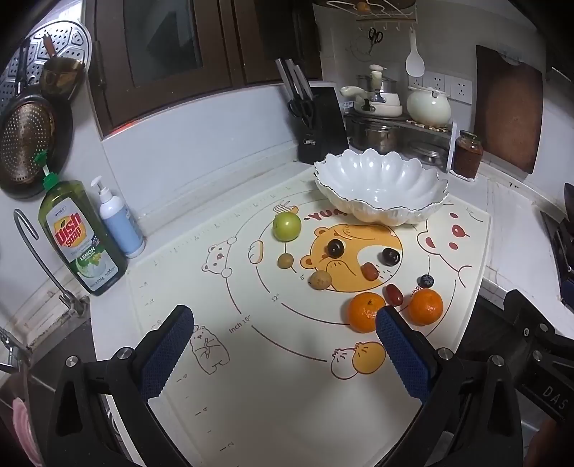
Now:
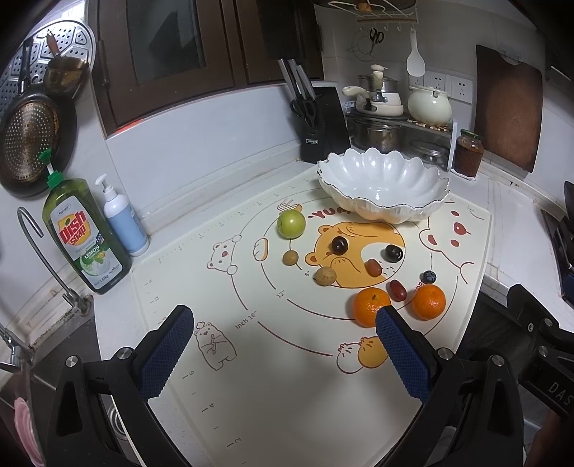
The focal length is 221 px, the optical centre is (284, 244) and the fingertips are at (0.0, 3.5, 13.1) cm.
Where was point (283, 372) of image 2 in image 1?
[279, 375]
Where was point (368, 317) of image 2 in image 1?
[363, 322]
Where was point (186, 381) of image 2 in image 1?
[180, 385]
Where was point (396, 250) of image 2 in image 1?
[393, 253]
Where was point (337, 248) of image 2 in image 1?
[333, 251]
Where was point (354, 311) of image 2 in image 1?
[349, 316]
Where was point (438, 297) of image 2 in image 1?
[436, 303]
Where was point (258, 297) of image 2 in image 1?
[252, 301]
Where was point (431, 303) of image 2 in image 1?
[427, 308]
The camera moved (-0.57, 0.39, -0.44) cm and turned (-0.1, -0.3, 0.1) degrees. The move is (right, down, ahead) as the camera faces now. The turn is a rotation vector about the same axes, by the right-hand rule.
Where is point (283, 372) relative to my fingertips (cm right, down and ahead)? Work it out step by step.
In image 1: (279, 375)
Lens distortion: too large to triangulate
Estimated depth ~ 21.4 cm
Right of the camera ~ -0.1 cm
Down from the camera ~ 14.1 cm
From the fingertips = (right, down, depth) - fingertips = (-0.1, 14.1, 21.4) - (0.0, 3.5, 13.1) = (-0.1, 10.6, 8.3) cm
Between the fingers? no
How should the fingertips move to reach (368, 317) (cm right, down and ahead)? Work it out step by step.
In image 1: (363, 322)
Lens distortion: small
Corrected for the turn = (363, 322) rotated by (0.1, 0.3, -0.1) degrees = (364, 322)
Disparity in y = 322 - 317 = 5 px, too small to triangulate
Estimated depth ~ 22.4 cm
Right of the camera ~ 9.3 cm
Down from the camera ~ 8.2 cm
From the fingertips = (right, down, depth) - fingertips = (9.3, 8.2, 22.4) - (0.0, 3.5, 13.1) = (9.3, 4.7, 9.3) cm
Between the fingers? no
